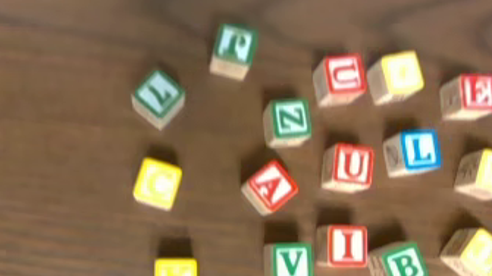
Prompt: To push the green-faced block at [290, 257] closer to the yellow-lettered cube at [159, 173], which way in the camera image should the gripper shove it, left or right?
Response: left

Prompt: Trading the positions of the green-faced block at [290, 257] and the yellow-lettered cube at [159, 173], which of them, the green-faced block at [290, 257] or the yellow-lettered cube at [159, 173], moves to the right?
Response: the yellow-lettered cube

